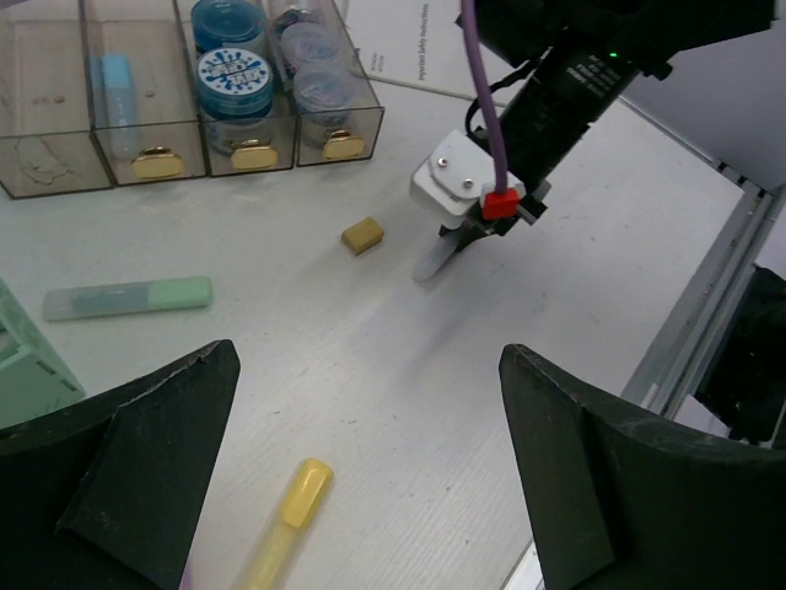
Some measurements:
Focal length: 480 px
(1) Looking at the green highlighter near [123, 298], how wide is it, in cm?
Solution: Best guess: 2.3 centimeters.
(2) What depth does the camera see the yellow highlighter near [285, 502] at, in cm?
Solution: Looks like 32.2 centimeters.
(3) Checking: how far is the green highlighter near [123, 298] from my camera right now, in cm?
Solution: Estimated at 36.1 centimeters.
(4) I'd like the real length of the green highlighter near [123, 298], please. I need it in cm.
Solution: I'd put the green highlighter near [123, 298] at 12.4 centimeters.
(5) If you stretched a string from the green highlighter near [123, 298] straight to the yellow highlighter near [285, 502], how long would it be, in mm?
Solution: My estimate is 193 millimeters.
